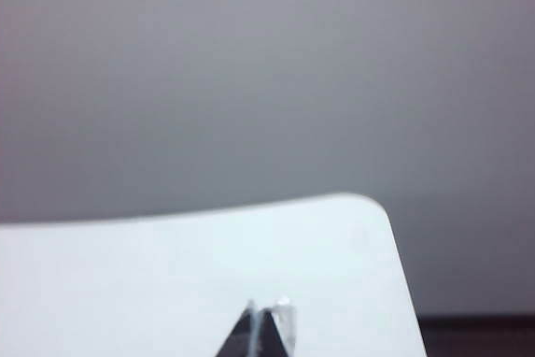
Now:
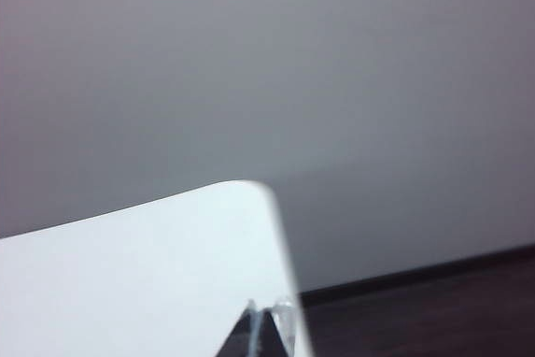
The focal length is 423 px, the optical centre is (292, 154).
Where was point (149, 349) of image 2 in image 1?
hidden
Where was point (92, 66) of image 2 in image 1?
[221, 73]
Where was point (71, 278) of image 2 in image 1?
[197, 266]
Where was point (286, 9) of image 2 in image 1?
[410, 30]
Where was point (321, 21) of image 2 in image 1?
[446, 43]
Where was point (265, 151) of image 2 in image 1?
[369, 169]
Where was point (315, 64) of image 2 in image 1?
[433, 86]
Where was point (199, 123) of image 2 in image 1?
[308, 135]
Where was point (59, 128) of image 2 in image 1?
[185, 126]
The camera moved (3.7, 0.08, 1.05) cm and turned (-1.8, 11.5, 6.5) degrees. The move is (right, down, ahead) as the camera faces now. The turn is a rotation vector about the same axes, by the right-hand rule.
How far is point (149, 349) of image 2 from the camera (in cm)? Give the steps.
In image 1: hidden, so can't triangulate
Depth ≈ 32.6 cm
